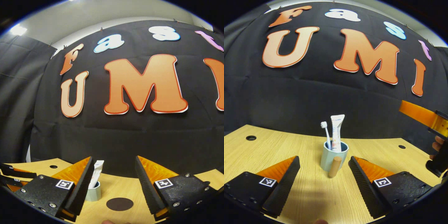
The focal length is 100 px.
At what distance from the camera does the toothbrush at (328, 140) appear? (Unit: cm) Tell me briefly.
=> Roughly 30.1 cm from the viewpoint.
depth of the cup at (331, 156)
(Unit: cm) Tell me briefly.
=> Its depth is about 27.1 cm.
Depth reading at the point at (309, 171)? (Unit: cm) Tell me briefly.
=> Approximately 26.5 cm.
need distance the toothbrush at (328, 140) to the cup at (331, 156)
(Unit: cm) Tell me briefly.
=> I'd say 5.6 cm.
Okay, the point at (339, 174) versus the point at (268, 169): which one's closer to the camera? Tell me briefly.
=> The point at (268, 169) is closer to the camera.
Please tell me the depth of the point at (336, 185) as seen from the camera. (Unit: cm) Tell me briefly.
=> Around 21.6 cm.
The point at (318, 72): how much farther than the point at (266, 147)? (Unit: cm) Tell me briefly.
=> Roughly 11.7 cm.
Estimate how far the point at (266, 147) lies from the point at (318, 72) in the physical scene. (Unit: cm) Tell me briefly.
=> Estimated: 45.4 cm.
